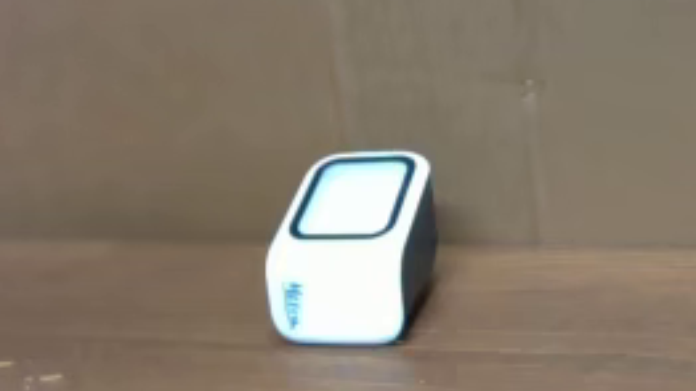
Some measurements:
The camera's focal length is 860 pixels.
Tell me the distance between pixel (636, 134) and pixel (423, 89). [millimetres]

Approximately 161 mm

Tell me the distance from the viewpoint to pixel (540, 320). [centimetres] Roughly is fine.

Approximately 54 cm

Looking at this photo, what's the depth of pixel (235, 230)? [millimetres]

Approximately 780 mm

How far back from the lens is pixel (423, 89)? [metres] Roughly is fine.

Approximately 0.65 m

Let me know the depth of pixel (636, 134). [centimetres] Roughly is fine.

Approximately 60 cm

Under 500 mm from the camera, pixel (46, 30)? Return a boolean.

False

